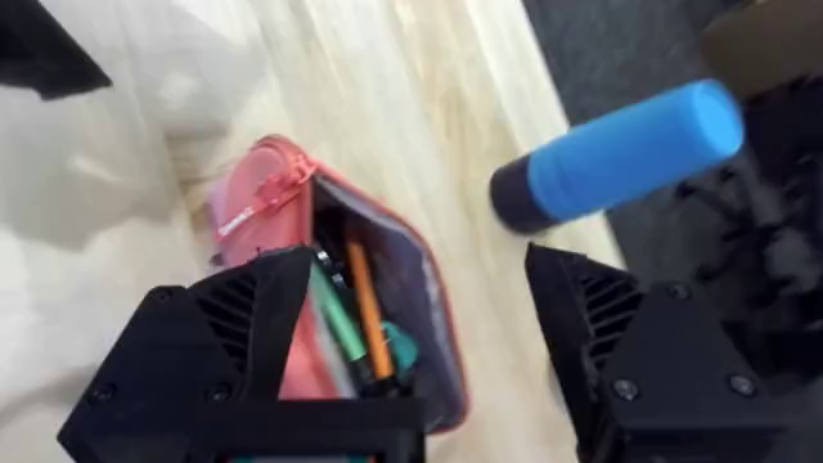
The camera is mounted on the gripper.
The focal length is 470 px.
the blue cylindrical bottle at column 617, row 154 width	6.7 cm
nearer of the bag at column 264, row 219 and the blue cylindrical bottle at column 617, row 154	the bag
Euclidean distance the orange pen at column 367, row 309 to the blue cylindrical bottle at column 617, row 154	20.9 cm
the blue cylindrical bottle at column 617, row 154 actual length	20.2 cm
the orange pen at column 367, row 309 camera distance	31.7 cm
